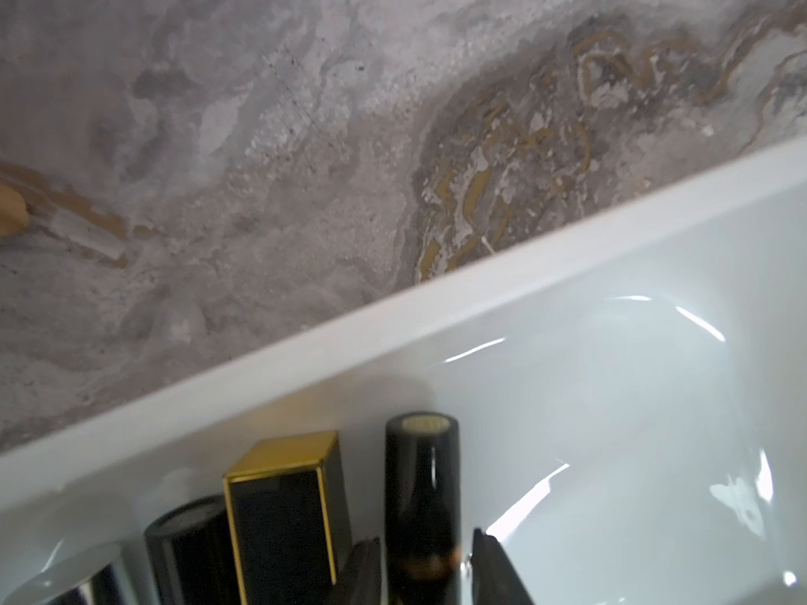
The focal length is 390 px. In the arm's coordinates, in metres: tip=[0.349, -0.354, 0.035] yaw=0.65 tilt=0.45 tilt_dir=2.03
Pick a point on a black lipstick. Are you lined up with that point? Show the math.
Black lipstick: pixel (421, 477)
Where the gripper would land: (426, 552)
Offset right in the image ≈ 0.000 m
Offset up in the image ≈ 0.019 m
Image right, in the arm's axes = (cos(yaw), sin(yaw)) = (cos(0.65), sin(0.65)) = (0.796, 0.605)
Image up, in the arm's axes = (-sin(yaw), cos(yaw)) = (-0.605, 0.796)
Move = offset right × image right + offset up × image up = 0.000 × (0.796, 0.605) + 0.019 × (-0.605, 0.796) = (-0.011, 0.015) m
Goal = tip + move = (0.349, -0.354) + (-0.011, 0.015) = (0.338, -0.339) m
Distance to move = √((-0.011)² + 0.015²) = 0.019 m
Lined up (within 0.02 m)? 0.019 < 0.02, so yes
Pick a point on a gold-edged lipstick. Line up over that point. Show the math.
Gold-edged lipstick: pixel (280, 519)
Where the gripper would land: (426, 552)
Offset right in the image ≈ -0.033 m
Offset up in the image ≈ 0.011 m
Image right, in the arm's axes = (cos(yaw), sin(yaw)) = (cos(0.65), sin(0.65)) = (0.796, 0.605)
Image up, in the arm's axes = (-sin(yaw), cos(yaw)) = (-0.605, 0.796)
Move = offset right × image right + offset up × image up = -0.033 × (0.796, 0.605) + 0.011 × (-0.605, 0.796) = (-0.033, -0.011) m
Goal = tip + move = (0.349, -0.354) + (-0.033, -0.011) = (0.316, -0.365) m
Distance to move = √((-0.033)² + (-0.011)²) = 0.035 m
Lined up already (within 0.02 m)? 0.035 ≥ 0.02, so no
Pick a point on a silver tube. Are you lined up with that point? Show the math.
Silver tube: pixel (74, 602)
Where the gripper would land: (426, 552)
Offset right in the image ≈ -0.082 m
Offset up in the image ≈ -0.008 m
Image right, in the arm's axes = (cos(yaw), sin(yaw)) = (cos(0.65), sin(0.65)) = (0.796, 0.605)
Image up, in the arm's axes = (-sin(yaw), cos(yaw)) = (-0.605, 0.796)
Move = offset right × image right + offset up × image up = -0.082 × (0.796, 0.605) + (-0.008) × (-0.605, 0.796) = (-0.060, -0.056) m
Goal = tip + move = (0.349, -0.354) + (-0.060, -0.056) = (0.289, -0.410) m
Distance to move = √((-0.060)² + (-0.056)²) = 0.082 m
Lined up (within 0.02 m)? 0.082 ≥ 0.02, so no
